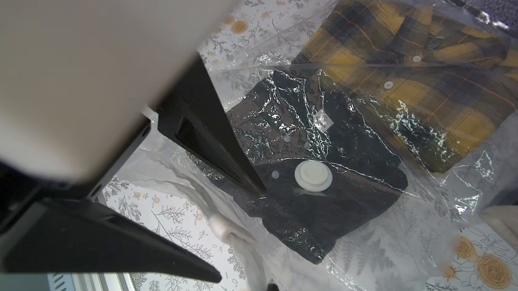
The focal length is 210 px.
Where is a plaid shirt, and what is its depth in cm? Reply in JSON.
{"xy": [438, 80], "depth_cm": 31.7}
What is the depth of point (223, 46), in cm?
48.0
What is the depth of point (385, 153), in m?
0.330
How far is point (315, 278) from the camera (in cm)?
30.5
